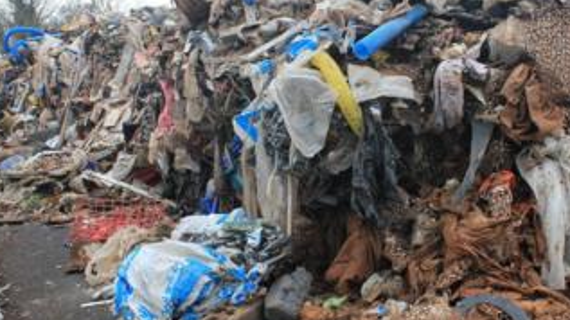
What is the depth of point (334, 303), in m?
4.627
